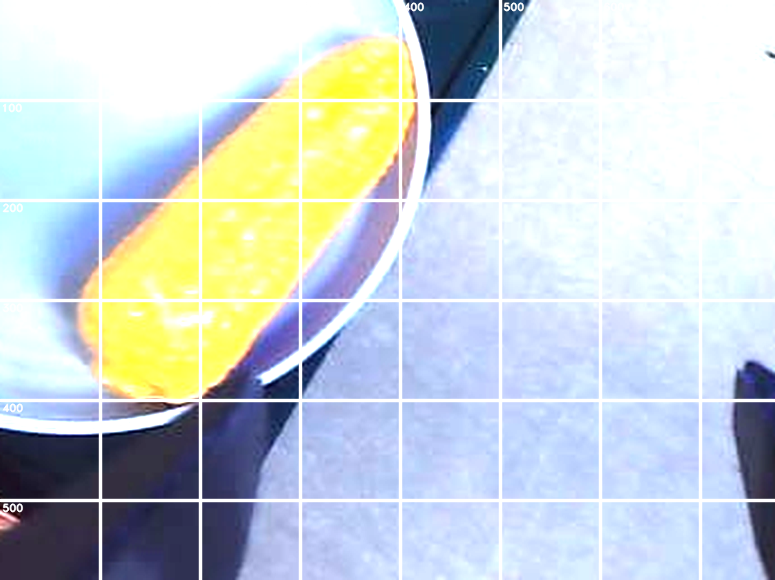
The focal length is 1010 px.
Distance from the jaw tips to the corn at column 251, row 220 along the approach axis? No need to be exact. Approximately 7in.
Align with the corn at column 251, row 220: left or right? Pretty sure it's left.
